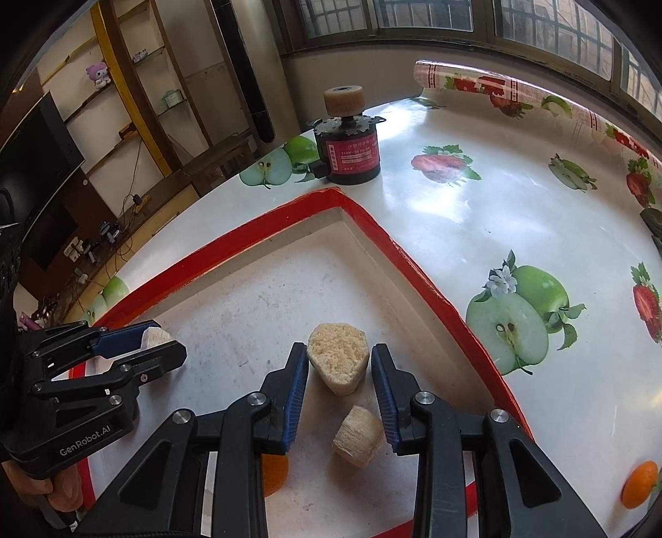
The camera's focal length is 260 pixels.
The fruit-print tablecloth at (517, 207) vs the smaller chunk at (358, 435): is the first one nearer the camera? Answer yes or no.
no
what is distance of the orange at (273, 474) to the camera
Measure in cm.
Close to 9 cm.
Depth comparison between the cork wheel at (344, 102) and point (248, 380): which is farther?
My answer is the cork wheel at (344, 102).
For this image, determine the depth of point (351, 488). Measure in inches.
About 4 in.
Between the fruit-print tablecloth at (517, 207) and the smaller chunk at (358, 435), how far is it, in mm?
I'd say 220 mm.
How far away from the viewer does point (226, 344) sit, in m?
About 0.15 m from the camera.
